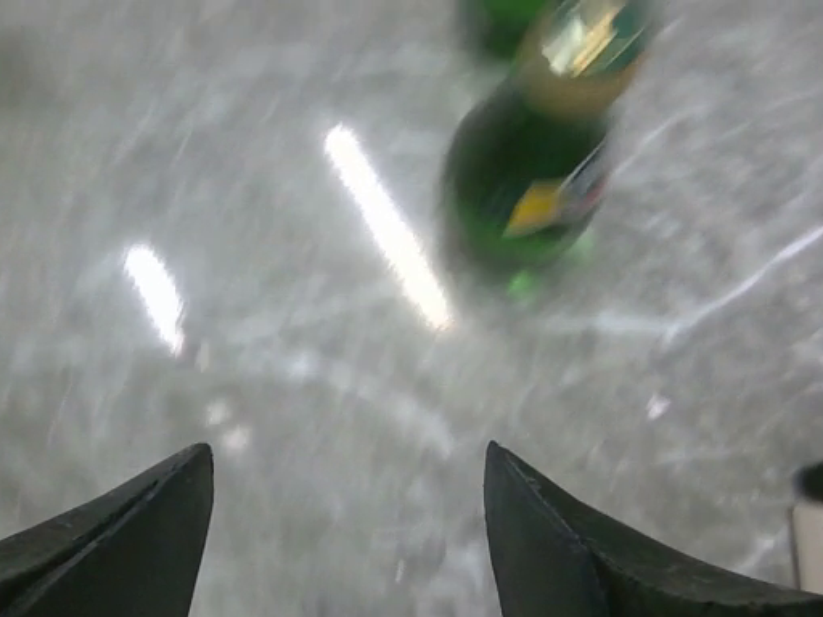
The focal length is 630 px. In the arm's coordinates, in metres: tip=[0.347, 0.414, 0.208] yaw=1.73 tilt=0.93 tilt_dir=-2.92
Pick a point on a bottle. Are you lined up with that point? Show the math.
Bottle: at (528, 156)
Spot straight below the gripper: (392, 435)
Gap right in the picture: about 0.051 m
Gap up in the picture: about 0.093 m
Picture right, in the arm's axes = (cos(yaw), sin(yaw)) = (cos(1.73), sin(1.73)) = (-0.159, 0.987)
Picture up, in the arm's axes = (-sin(yaw), cos(yaw)) = (-0.987, -0.159)
Move = gap right * picture right + gap up * picture up = 0.051 * (-0.159, 0.987) + 0.093 * (-0.987, -0.159) = (-0.100, 0.036) m
Target = tip + move = (0.347, 0.414) + (-0.100, 0.036) = (0.247, 0.450) m
Length of the move = sqrt((-0.100)^2 + 0.036^2) = 0.106 m
Lined up (within 0.02 m)? 0.106 >= 0.02, so no
